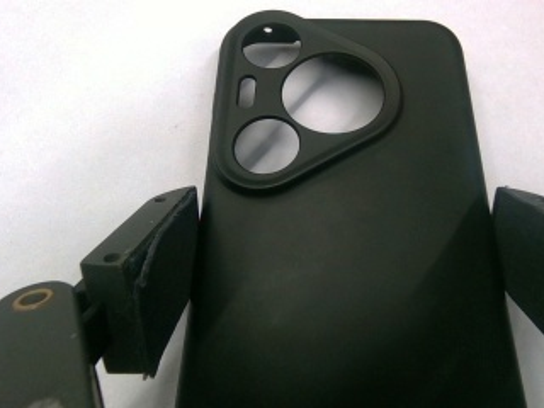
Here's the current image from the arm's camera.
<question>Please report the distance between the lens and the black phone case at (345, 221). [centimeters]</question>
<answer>8.6 cm</answer>
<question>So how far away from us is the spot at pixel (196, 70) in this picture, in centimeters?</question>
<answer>13.0 cm</answer>
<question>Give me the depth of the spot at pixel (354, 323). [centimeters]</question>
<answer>7.8 cm</answer>
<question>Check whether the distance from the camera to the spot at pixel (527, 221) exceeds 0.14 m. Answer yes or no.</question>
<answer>no</answer>
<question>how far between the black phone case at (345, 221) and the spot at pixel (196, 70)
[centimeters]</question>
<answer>8.0 cm</answer>
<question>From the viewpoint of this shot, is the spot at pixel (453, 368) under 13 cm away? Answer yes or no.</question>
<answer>yes</answer>
